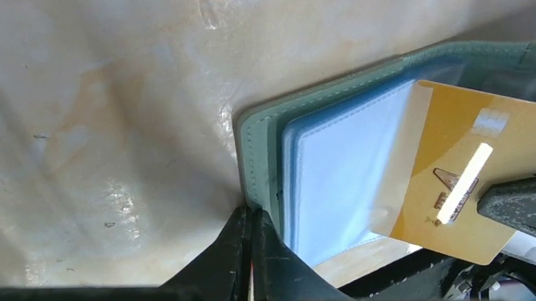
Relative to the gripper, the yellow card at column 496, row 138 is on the right.
